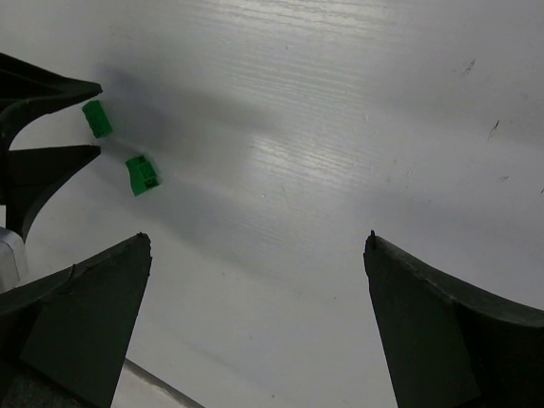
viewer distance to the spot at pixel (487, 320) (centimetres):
6.8
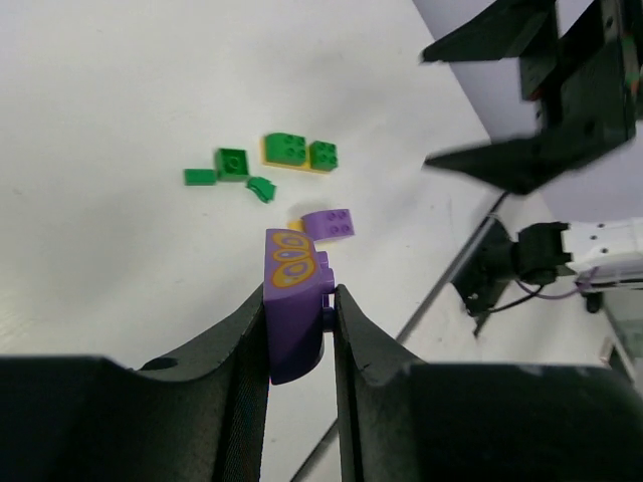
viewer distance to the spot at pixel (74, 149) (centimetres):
36.5
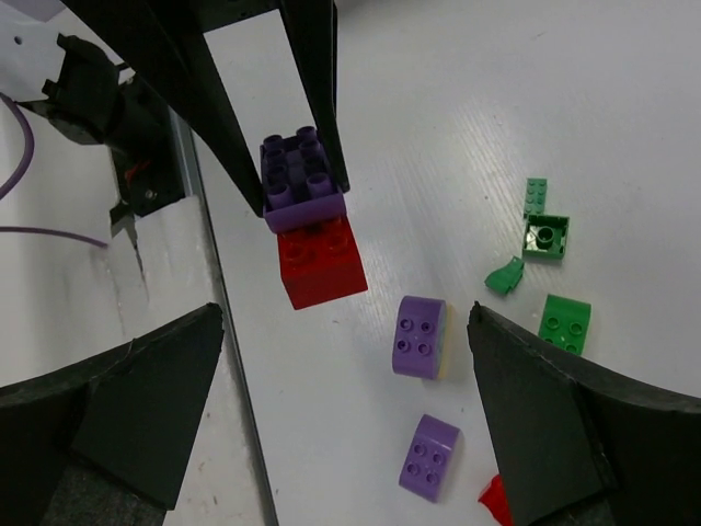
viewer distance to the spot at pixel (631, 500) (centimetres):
6.2
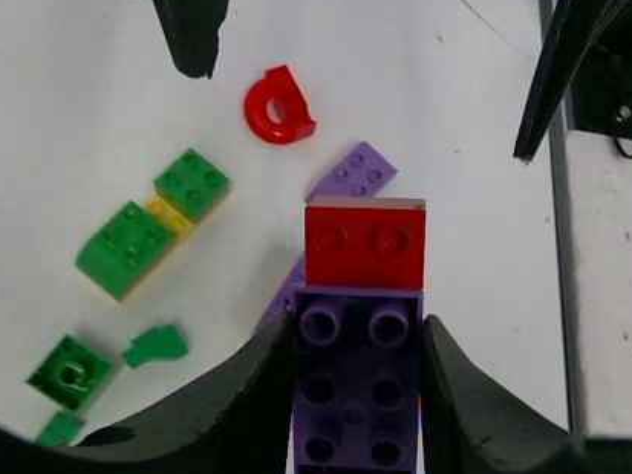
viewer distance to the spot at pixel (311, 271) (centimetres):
15.7
